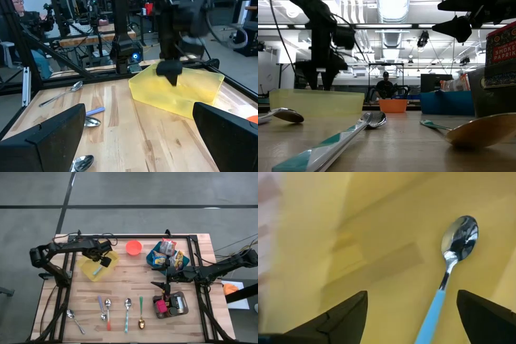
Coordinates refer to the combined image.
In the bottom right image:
the move, not forward, that aims the claw at the blue-handled spoon at (438, 301)?
A. left: 1.2 in / down: 1.3 in
B. right: 1.2 in / up: 1.3 in
C. left: 1.2 in / up: 1.3 in
D. right: 1.2 in / down: 1.3 in
D
Find the depth of the blue-handled spoon at (438, 301).
A. 6.6 in
B. 3.2 in
A
